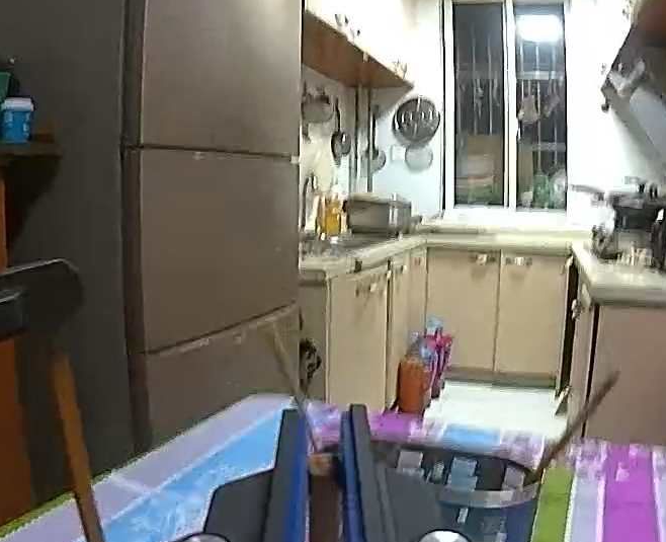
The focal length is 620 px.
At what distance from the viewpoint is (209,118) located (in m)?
1.139

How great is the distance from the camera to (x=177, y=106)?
1.052 metres

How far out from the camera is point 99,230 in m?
1.037

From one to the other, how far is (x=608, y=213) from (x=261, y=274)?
2.086 metres

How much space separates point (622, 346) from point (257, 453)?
4.240ft

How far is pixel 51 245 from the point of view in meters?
1.097

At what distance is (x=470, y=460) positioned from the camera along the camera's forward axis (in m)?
0.414

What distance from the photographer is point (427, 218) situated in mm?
3687

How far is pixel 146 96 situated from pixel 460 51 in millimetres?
3039

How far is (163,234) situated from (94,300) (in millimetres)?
177

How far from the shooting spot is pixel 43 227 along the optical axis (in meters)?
1.102

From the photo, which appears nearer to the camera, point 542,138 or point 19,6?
point 19,6

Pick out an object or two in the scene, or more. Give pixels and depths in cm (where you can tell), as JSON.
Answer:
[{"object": "round mesh utensil holder", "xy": [476, 480]}, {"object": "tall fridge", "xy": [140, 117], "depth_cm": 97.4}]

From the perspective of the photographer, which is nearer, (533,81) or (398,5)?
(398,5)

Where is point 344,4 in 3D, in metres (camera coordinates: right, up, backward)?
(0.050, 1.096, -2.397)

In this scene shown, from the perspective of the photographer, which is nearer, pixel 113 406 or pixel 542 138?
pixel 113 406

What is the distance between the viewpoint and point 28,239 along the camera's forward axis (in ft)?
3.690

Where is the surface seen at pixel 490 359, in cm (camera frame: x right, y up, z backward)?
(84.4, -47.0, -324.0)
